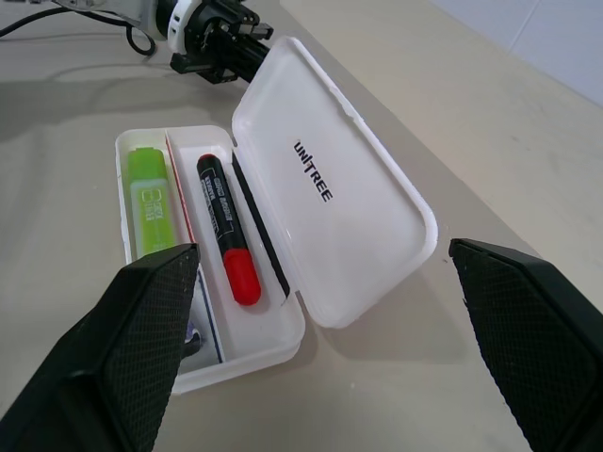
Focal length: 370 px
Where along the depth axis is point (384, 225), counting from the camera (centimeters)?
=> Point (384, 225) sits 20.0 cm from the camera.
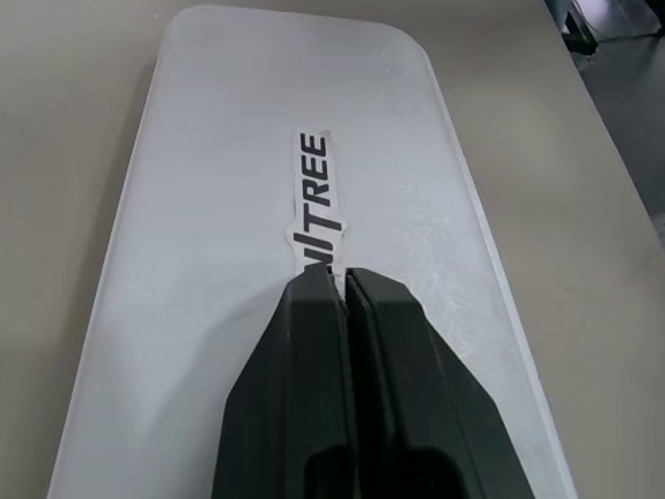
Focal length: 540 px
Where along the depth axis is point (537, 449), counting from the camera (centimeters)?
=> Point (537, 449) sits 9.3 cm from the camera.
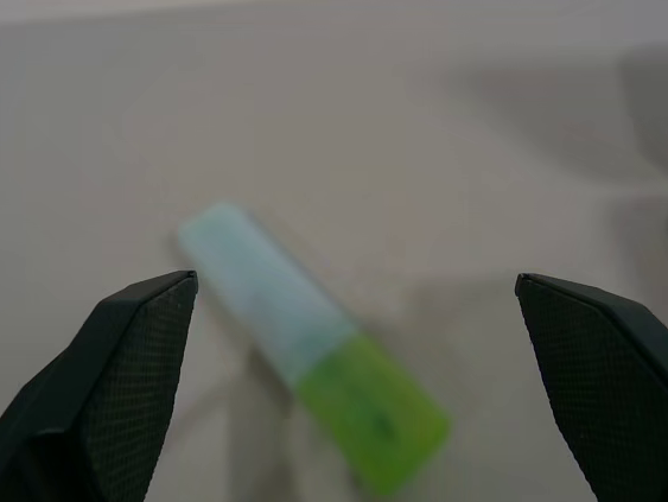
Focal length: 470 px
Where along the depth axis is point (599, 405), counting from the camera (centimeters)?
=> Point (599, 405) sits 7.5 cm from the camera.
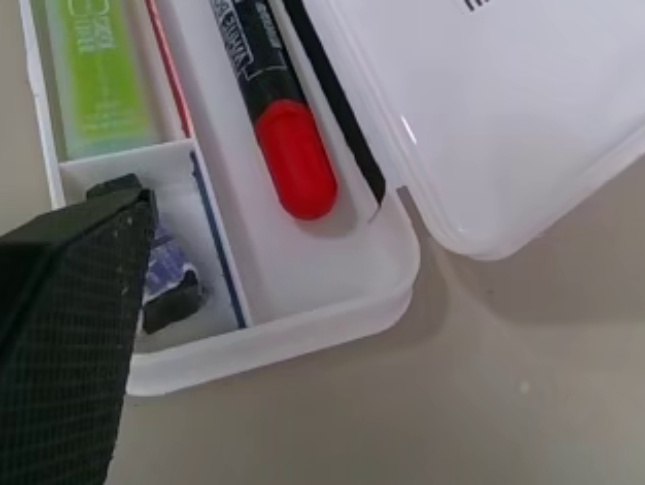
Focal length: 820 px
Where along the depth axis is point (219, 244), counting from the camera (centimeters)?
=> Point (219, 244) sits 22.7 cm from the camera.
